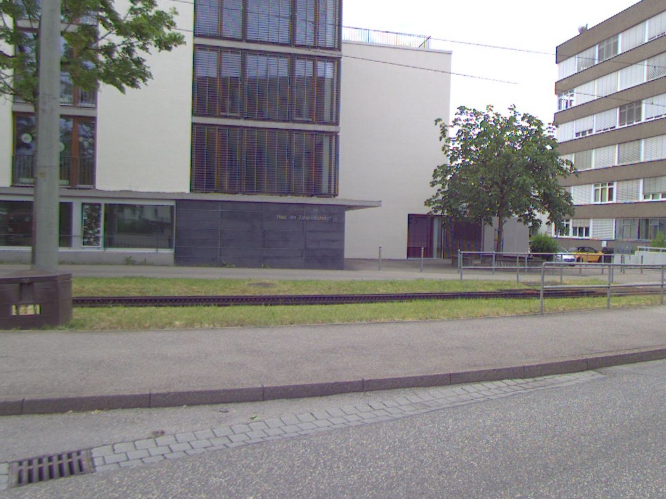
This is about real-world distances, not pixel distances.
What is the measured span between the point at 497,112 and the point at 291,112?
11822mm

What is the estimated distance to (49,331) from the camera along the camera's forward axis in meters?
7.73

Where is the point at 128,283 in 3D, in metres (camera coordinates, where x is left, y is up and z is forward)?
(4.68, -0.74, 14.39)

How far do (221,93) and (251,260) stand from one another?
6013 millimetres

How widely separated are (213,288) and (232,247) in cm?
649

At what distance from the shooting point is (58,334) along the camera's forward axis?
24.6ft

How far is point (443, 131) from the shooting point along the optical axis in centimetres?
3284

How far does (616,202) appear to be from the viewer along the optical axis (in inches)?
2114

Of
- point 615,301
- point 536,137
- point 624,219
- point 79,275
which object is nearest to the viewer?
point 615,301

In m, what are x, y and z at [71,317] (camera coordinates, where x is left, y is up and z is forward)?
(3.56, -0.89, 8.61)

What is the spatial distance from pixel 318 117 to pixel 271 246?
5.14m

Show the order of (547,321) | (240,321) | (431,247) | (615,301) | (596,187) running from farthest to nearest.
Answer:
1. (596,187)
2. (431,247)
3. (615,301)
4. (547,321)
5. (240,321)

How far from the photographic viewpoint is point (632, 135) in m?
51.7

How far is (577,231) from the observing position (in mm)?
60412

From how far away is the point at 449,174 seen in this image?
29.8m

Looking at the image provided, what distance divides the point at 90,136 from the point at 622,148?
47.1 metres

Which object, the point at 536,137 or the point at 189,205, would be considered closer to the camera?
the point at 189,205

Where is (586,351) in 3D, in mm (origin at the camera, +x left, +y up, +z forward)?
(-3151, -1217, 7380)

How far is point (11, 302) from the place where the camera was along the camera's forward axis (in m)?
8.14

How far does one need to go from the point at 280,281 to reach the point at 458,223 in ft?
64.3

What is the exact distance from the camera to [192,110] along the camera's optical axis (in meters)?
22.0

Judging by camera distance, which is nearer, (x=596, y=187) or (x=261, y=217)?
(x=261, y=217)

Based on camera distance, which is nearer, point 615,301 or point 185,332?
point 185,332
